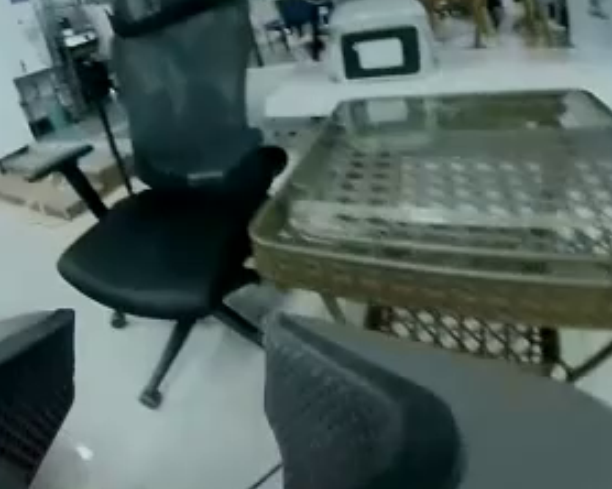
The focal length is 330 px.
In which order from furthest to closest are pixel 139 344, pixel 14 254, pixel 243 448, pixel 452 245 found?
pixel 14 254 > pixel 139 344 > pixel 243 448 > pixel 452 245

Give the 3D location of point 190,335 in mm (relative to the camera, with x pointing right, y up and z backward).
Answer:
(-373, -326, -1120)

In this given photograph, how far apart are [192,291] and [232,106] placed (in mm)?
499

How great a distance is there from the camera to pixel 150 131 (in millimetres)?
916

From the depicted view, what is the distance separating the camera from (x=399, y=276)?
0.387 metres

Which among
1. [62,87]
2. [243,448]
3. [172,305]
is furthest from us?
[62,87]

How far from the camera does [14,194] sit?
198.7 centimetres

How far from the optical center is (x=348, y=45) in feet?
2.976

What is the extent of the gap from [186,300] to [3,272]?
1582 millimetres

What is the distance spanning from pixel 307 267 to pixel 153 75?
0.803 meters

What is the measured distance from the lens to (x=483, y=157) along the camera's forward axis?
54.5 centimetres

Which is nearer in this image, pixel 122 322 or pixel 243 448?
pixel 243 448

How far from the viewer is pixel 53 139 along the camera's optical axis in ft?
8.701

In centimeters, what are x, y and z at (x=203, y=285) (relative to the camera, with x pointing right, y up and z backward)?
(-19.6, -8.6, -65.7)

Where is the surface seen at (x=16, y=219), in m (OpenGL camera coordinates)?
(-2.054, 0.071, -1.828)

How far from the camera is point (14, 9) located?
2.180 m

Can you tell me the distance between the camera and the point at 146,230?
2.738 ft

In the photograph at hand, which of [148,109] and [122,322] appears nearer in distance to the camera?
[148,109]

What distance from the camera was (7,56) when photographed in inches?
90.32

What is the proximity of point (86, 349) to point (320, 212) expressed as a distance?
3.507 ft

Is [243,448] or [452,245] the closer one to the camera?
[452,245]

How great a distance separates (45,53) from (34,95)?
24.52 inches

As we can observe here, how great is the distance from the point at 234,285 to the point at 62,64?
4.202 m
